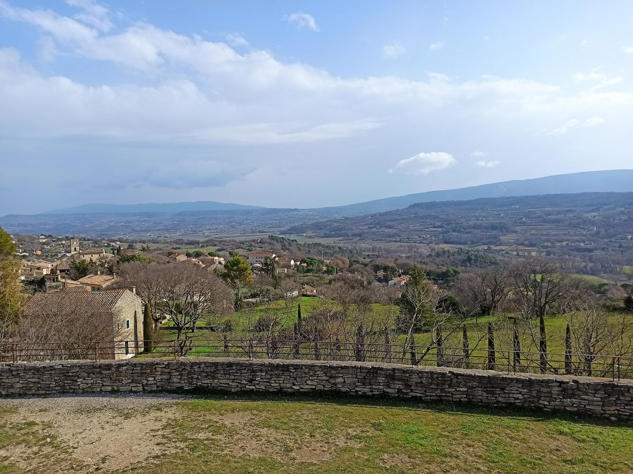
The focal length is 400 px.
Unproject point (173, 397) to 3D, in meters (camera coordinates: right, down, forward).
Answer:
(-4.22, 4.74, 11.66)

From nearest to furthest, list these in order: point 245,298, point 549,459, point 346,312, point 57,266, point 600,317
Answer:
point 549,459 < point 600,317 < point 346,312 < point 245,298 < point 57,266

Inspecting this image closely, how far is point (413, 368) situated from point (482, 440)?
2.83 m

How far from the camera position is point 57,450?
8.55m

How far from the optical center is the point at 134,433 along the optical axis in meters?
9.27

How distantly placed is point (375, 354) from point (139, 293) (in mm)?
22438

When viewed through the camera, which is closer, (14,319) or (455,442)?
(455,442)

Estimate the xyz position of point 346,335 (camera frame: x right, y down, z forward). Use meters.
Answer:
(1.39, 4.61, 18.42)

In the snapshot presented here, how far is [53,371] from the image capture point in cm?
1212

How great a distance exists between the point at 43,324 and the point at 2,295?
3.97m

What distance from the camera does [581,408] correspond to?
1056 cm

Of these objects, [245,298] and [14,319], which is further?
[245,298]

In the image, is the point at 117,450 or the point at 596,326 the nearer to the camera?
the point at 117,450

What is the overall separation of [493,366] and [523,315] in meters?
5.38

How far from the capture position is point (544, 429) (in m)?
9.59

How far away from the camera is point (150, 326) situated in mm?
25609

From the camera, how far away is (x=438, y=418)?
1020 centimetres

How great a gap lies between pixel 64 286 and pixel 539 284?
41.6m

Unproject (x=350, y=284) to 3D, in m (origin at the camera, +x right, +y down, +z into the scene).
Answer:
(3.46, 4.92, 40.56)

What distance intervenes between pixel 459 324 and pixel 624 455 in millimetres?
14188

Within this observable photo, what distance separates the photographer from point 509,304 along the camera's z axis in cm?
3694

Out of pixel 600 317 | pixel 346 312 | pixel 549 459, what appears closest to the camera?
pixel 549 459

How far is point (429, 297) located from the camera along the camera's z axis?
76.6 ft
